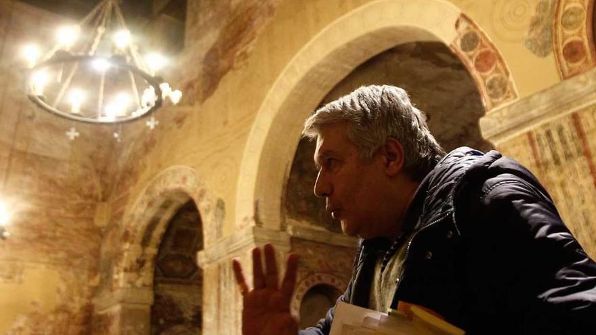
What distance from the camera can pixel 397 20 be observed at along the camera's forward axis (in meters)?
4.81

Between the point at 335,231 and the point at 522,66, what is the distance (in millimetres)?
3475

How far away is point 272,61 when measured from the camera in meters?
6.40

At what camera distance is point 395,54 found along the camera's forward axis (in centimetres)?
610

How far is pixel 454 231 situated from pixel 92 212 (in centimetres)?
937

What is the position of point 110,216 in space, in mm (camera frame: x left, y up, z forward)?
(3461, -911, 9461)

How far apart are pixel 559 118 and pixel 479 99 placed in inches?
165

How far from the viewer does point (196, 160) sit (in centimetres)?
729

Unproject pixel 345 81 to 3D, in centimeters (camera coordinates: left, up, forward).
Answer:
(-56, 102, 606)

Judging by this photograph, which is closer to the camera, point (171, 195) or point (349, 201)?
point (349, 201)

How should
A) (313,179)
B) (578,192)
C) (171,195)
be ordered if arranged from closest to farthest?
(578,192) → (313,179) → (171,195)

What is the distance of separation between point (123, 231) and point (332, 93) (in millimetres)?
4738

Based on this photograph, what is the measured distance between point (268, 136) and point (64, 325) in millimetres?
5338

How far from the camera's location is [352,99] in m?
1.72

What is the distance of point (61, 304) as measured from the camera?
875cm

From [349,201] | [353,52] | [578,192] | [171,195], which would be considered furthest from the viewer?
[171,195]

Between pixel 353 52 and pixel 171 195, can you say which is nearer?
pixel 353 52

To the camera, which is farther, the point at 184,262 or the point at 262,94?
the point at 184,262

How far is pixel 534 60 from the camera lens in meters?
3.62

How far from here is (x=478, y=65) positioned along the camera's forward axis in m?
4.01

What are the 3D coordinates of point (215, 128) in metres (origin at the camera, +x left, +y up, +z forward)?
(1.15, 0.54, 7.14)

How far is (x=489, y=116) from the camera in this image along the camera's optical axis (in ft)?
12.3

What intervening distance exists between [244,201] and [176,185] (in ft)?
6.22
